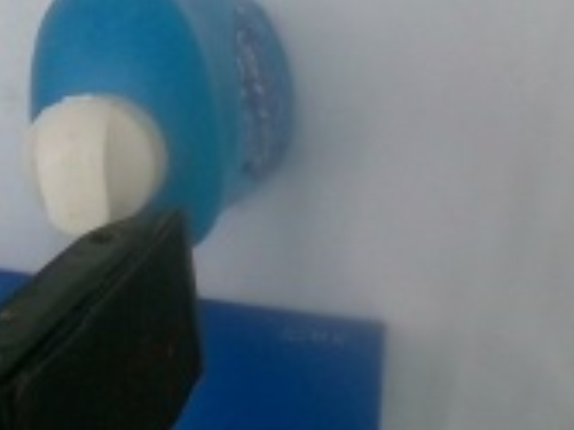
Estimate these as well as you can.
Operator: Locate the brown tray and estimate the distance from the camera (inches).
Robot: Not in view
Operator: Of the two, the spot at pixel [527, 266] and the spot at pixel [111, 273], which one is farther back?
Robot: spot at pixel [527, 266]
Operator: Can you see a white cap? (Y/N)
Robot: Y
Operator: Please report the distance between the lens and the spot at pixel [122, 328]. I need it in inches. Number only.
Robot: 3.3
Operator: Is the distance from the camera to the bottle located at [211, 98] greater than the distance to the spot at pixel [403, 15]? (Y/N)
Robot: N
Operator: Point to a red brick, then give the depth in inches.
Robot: No red brick in this image
